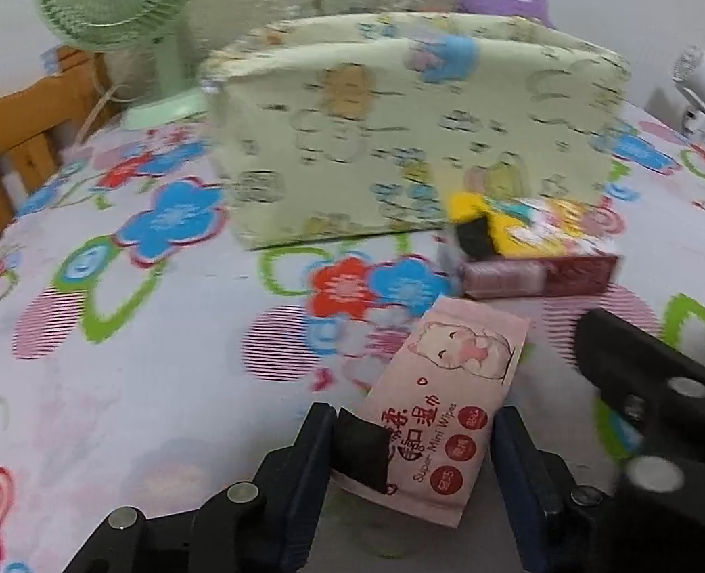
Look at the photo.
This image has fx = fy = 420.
From the camera, how far is the surface at column 218, row 292?
A: 102 millimeters B: 191 millimeters
B
Work out how far the surface at column 532, row 513 is from the surface at column 300, row 506.
A: 16 millimeters B: 32 millimeters C: 45 millimeters D: 23 millimeters
C
If you stretched a string from the surface at column 333, row 273 straight to the surface at column 335, row 135, how long would it be?
A: 110 millimeters B: 62 millimeters C: 35 millimeters
B
Find the distance between the surface at column 333, row 273 and the camera.
A: 192 millimeters B: 117 millimeters
A
Any idea how far the surface at column 230, row 393 is from the surface at column 218, row 292?
A: 101 millimeters B: 170 millimeters C: 60 millimeters
C
what is distance of the surface at column 300, row 506 to the camera
A: 36 millimeters B: 75 millimeters C: 18 millimeters
B
Can you tell if the surface at column 366, row 452 is closer to the camera than the surface at column 532, row 513?
A: Yes B: No
B
